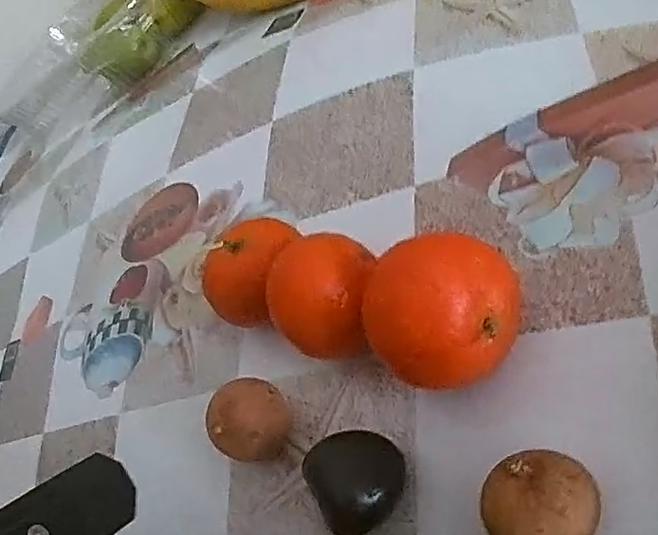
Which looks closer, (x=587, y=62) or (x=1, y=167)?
(x=587, y=62)

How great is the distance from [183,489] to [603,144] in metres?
0.179

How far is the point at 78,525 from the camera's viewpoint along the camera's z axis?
10.8 centimetres

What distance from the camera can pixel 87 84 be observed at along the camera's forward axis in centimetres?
44.7

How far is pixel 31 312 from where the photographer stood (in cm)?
31.7

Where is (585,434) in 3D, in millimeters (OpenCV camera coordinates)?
(62, 39, 127)

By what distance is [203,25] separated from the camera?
1.280 ft

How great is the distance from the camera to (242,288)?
0.589ft

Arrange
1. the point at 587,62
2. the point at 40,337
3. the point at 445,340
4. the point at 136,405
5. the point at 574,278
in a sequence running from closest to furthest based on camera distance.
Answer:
the point at 445,340 → the point at 574,278 → the point at 587,62 → the point at 136,405 → the point at 40,337

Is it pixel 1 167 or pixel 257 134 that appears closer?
pixel 257 134

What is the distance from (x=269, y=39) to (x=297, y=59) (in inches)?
1.63

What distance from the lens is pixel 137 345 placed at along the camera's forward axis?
239 millimetres

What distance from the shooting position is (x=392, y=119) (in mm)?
219

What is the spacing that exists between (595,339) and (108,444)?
0.623 feet

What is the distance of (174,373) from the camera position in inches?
8.57

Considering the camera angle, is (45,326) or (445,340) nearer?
(445,340)

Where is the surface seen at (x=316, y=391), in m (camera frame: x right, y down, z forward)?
(-0.004, 0.038, 0.177)

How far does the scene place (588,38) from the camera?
0.193m

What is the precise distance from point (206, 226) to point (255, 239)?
0.073 m

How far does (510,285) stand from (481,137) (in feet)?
0.251

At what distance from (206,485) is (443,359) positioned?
10.0 centimetres

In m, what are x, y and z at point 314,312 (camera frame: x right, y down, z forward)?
(-0.004, 0.012, 0.153)

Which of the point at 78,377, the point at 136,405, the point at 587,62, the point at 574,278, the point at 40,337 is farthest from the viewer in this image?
the point at 40,337
